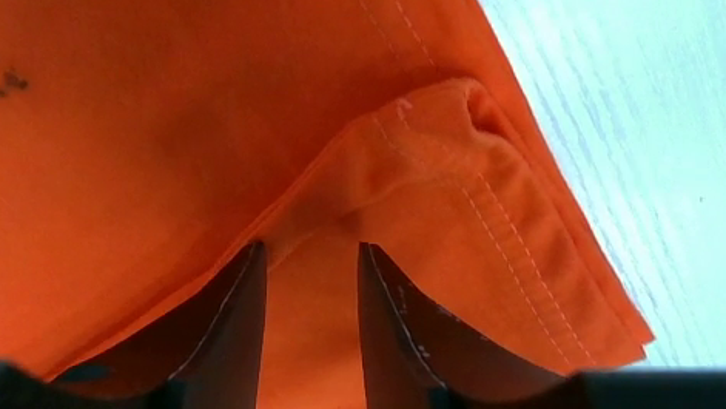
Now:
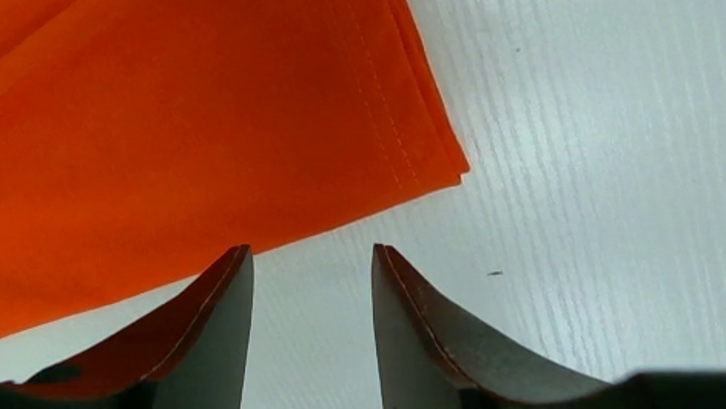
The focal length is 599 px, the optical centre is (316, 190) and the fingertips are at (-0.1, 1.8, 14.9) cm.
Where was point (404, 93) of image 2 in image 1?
[578, 290]
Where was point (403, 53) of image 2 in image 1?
[572, 249]
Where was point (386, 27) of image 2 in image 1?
[551, 227]
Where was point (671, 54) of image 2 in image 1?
out of view
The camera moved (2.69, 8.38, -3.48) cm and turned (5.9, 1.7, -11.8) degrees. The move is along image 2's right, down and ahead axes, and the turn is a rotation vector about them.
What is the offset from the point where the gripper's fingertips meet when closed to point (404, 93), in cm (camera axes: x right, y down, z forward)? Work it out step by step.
In image 1: (578, 290)
Lens distortion: small
Corrected for the turn = (578, 290) rotated by (-5.9, -1.7, 11.8) degrees = (531, 404)
Shift in y = 404 - 93 = 311 px
Pixels from centre = 404 - 190 = 214 px
Depth = (focal length * move down - pixels from centre * move ahead) / shift = (599 * 8.38 - 214 * (-3.48)) / 311 = (5019.62 - (-744.72)) / 311 = 5764.34 / 311 = 18.5 cm
Right of the camera = (x - centre x) * depth / focal length = (404 - 316) * 18.5 / 599 = 2.7 cm
Down from the camera = (y - centre y) * depth / focal length = (93 - 190) * 18.5 / 599 = -3.0 cm
From the fingertips = (right, down, depth) - fingertips = (2.7, -3.0, 18.5) - (-0.1, 1.8, 14.9) = (2.8, -4.8, 3.6) cm
Would closing now pinch that exact spot? no
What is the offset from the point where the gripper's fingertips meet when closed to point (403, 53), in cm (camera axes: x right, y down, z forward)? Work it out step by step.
In image 1: (572, 249)
Lens distortion: small
Corrected for the turn = (572, 249) rotated by (-5.9, -1.7, 11.8) degrees = (532, 361)
Shift in y = 361 - 53 = 308 px
Pixels from centre = 361 - 190 = 171 px
Depth = (focal length * move down - pixels from centre * move ahead) / shift = (599 * 8.38 - 171 * (-3.48)) / 308 = (5019.62 - (-595.08)) / 308 = 5614.7 / 308 = 18.2 cm
Right of the camera = (x - centre x) * depth / focal length = (403 - 316) * 18.2 / 599 = 2.6 cm
Down from the camera = (y - centre y) * depth / focal length = (53 - 190) * 18.2 / 599 = -4.2 cm
From the fingertips = (right, down, depth) - fingertips = (2.6, -4.2, 18.2) - (-0.1, 1.8, 14.9) = (2.7, -6.0, 3.3) cm
Would closing now pinch that exact spot? no
